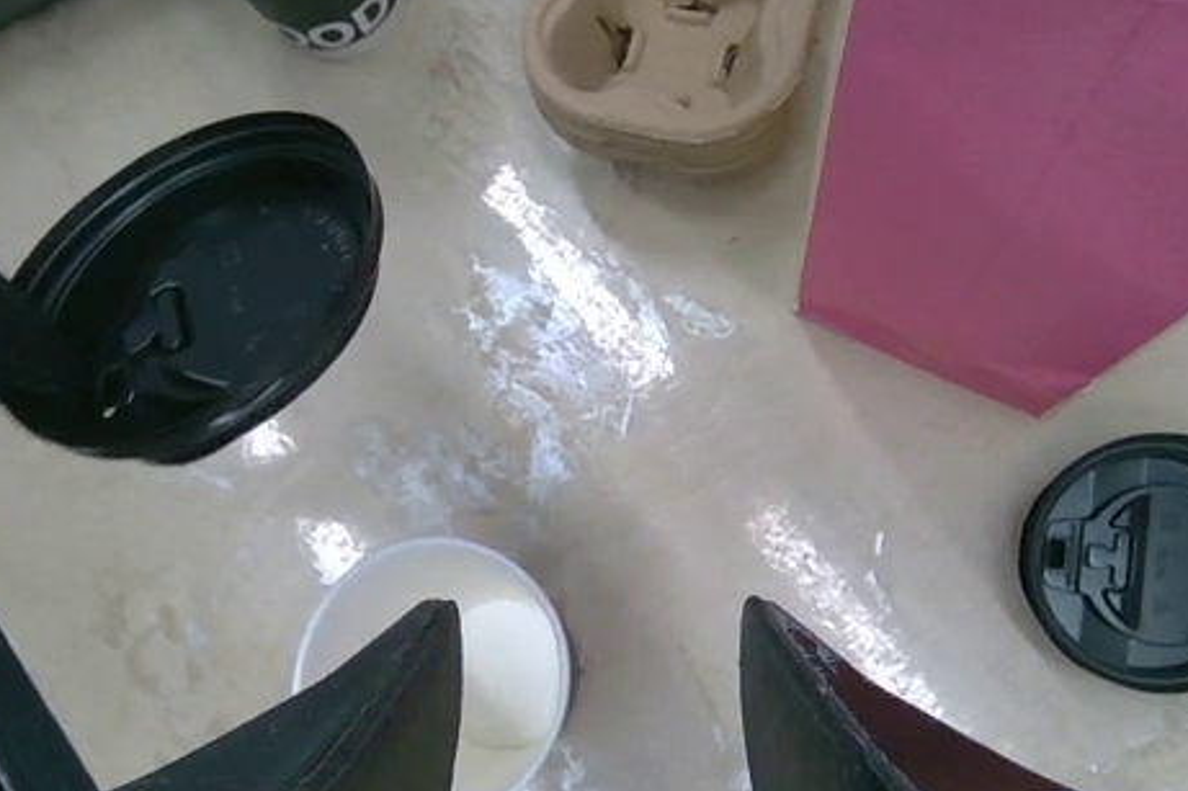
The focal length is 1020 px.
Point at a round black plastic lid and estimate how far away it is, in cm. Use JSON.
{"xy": [212, 276], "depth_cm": 22.5}
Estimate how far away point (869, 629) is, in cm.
39.9
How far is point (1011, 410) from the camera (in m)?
0.402
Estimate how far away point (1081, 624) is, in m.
0.373
